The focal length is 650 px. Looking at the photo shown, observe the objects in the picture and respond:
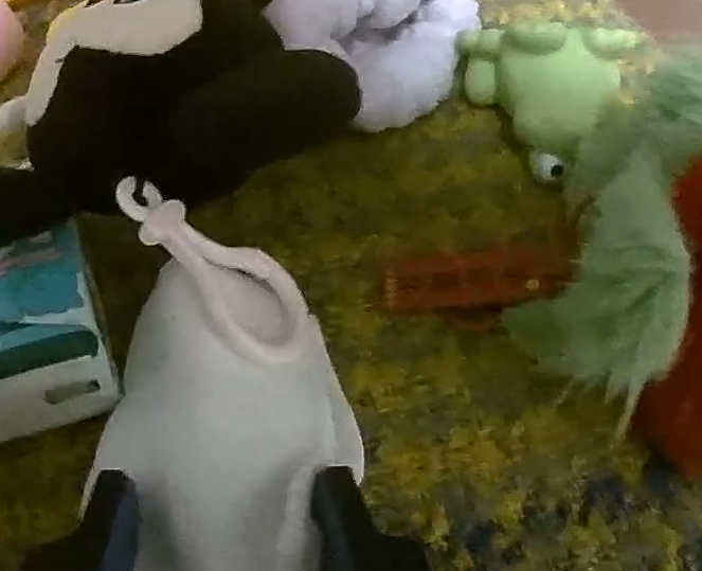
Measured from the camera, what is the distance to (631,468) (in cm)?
13.2

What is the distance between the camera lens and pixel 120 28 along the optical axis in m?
0.12

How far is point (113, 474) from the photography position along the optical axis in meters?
0.10

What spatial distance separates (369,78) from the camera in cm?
17.5

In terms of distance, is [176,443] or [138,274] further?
[138,274]

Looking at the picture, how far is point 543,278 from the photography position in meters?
0.15

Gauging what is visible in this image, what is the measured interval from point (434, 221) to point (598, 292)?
7.1cm

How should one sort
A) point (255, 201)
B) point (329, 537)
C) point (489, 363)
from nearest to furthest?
point (329, 537)
point (489, 363)
point (255, 201)

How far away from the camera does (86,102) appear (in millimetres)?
117

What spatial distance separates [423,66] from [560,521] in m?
0.13

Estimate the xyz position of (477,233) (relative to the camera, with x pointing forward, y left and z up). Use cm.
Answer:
(17.3, -3.4, 1.4)

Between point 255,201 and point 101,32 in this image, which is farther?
point 255,201

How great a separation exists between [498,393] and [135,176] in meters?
0.09

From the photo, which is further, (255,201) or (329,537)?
(255,201)

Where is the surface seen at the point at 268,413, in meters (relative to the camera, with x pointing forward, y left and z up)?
(0.117, 0.015, -0.023)

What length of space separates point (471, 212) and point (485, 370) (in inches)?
1.95

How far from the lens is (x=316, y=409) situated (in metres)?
0.12

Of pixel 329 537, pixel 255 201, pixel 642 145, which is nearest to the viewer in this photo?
pixel 329 537

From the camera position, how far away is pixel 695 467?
0.404 feet

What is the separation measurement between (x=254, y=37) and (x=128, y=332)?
7.6 centimetres

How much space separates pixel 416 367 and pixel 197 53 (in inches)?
3.24

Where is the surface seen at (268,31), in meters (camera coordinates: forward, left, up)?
(0.138, 0.017, 0.057)

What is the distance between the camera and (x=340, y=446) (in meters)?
0.12
